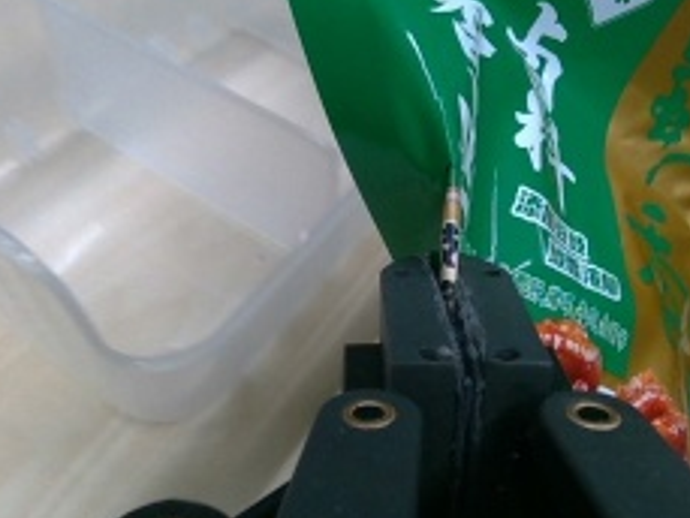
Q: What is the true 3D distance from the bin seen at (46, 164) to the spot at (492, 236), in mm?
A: ~201 millimetres
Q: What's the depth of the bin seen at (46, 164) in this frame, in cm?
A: 26.0 centimetres from the camera.
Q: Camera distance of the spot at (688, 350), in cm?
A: The depth is 15.2 centimetres.
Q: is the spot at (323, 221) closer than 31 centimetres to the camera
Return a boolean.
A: true
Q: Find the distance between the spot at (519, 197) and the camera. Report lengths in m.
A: I'd estimate 0.127 metres.
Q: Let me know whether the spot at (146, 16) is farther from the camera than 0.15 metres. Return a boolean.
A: true
